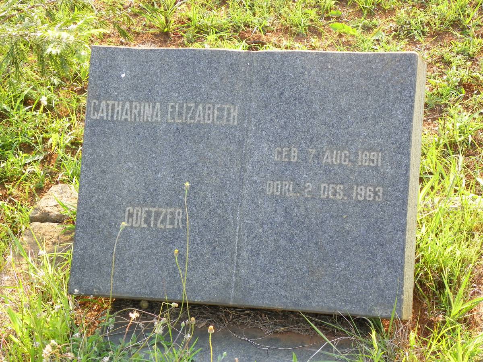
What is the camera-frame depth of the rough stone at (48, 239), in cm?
225.0
